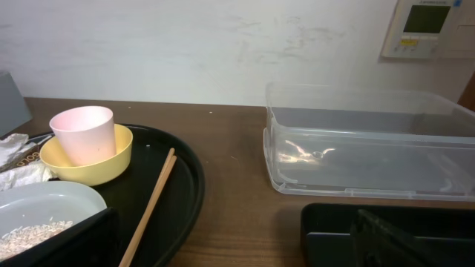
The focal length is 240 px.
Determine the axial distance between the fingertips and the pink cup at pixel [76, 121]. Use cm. For the fingertips to be even with the pink cup at pixel [76, 121], the arm must advance 25.0 centimeters.
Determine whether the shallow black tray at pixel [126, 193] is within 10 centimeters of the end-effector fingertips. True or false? False.
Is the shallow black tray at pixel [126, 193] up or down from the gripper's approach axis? For pointing at the shallow black tray at pixel [126, 193], the required vertical shift in the gripper's frame is down.
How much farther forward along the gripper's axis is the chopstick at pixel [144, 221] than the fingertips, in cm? Looking down the gripper's axis, the fingertips are behind the chopstick at pixel [144, 221] by 13.4 centimeters.
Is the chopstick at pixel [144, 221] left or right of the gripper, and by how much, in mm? I need to move sideways to line up with the chopstick at pixel [144, 221], and the move is 105 millimeters to the left.
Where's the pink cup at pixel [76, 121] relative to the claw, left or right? To line up with the pink cup at pixel [76, 121], the gripper must shift left.
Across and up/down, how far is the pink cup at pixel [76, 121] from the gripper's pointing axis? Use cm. The alignment correction needed for the pink cup at pixel [76, 121] in the gripper's own frame is 23.2 centimeters to the left and 5.8 centimeters down.
